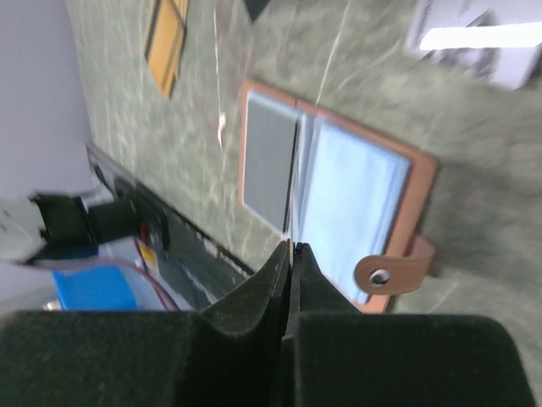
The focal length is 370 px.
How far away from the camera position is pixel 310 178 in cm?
23.5

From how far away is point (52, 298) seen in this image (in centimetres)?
82.3

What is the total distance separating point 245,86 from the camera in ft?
0.893

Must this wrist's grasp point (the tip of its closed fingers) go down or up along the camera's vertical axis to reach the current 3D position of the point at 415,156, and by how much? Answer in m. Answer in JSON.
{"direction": "up", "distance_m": 0.041}

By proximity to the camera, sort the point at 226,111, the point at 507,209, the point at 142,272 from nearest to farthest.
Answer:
the point at 507,209 < the point at 226,111 < the point at 142,272

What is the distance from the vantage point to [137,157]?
544 mm

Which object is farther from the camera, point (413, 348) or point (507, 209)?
point (507, 209)

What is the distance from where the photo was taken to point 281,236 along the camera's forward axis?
274 mm

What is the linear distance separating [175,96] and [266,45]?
167mm

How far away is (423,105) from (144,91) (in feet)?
1.238

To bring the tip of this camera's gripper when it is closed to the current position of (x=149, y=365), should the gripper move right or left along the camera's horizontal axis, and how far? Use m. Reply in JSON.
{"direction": "left", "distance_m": 0.020}

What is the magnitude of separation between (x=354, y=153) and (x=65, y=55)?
2.275 feet

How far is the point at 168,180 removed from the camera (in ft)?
1.521

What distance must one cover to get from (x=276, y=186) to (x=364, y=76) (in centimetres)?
10.1

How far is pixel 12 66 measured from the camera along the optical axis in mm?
665

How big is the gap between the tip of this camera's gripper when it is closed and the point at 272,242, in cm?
15.6

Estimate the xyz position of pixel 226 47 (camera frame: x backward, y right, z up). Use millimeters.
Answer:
(-290, -34, 121)

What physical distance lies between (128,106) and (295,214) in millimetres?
368

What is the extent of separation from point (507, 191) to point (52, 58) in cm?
77.4

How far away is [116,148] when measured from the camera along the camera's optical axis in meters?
0.622

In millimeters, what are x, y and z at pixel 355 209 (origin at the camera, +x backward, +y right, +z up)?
(-209, 49, -4)

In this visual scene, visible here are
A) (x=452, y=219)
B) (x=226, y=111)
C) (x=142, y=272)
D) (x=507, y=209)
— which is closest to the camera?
(x=507, y=209)

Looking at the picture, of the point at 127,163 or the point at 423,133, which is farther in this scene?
the point at 127,163

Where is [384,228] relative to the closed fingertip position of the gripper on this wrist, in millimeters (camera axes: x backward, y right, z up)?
(-45, 51, 4)

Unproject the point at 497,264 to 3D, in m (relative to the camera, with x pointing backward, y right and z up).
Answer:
(-0.154, 0.102, -0.027)

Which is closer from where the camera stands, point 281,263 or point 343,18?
point 281,263

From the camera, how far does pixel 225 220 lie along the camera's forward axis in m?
0.365
